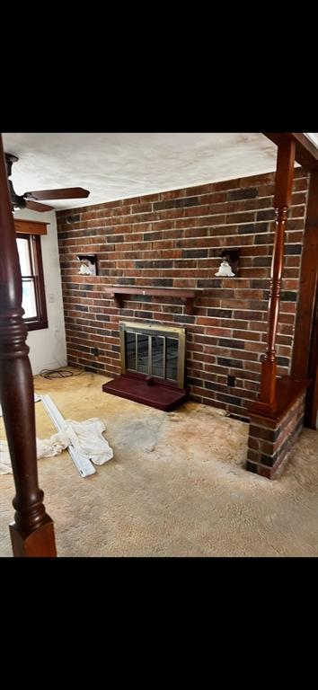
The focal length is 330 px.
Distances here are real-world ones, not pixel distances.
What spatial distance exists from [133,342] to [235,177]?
2101mm

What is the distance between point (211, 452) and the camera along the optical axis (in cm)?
258

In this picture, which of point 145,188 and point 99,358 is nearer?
point 145,188

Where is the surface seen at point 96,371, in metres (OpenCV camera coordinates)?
(-0.88, 0.37, 4.60)

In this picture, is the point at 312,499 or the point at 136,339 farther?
the point at 136,339

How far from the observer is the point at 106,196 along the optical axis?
3.64 m

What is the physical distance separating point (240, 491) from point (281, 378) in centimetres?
110

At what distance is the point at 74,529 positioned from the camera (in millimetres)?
1816

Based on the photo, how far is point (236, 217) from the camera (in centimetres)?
289

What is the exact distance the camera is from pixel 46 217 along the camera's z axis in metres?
4.36

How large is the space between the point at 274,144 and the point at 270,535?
7.62ft

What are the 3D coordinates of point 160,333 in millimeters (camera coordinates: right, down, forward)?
(15, -127, 3682)

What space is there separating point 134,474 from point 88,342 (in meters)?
2.62

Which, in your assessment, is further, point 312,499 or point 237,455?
point 237,455

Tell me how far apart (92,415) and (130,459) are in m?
0.90

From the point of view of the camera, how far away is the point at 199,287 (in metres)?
3.27

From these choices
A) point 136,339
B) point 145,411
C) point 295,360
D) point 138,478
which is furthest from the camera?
point 136,339

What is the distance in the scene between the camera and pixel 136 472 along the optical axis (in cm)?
233

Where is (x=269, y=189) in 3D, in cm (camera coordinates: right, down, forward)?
(91, -128, 268)

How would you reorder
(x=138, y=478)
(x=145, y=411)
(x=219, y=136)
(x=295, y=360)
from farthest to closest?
1. (x=145, y=411)
2. (x=295, y=360)
3. (x=138, y=478)
4. (x=219, y=136)

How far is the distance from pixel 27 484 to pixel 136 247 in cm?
322

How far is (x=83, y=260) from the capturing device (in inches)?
165

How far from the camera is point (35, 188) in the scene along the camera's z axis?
324 centimetres
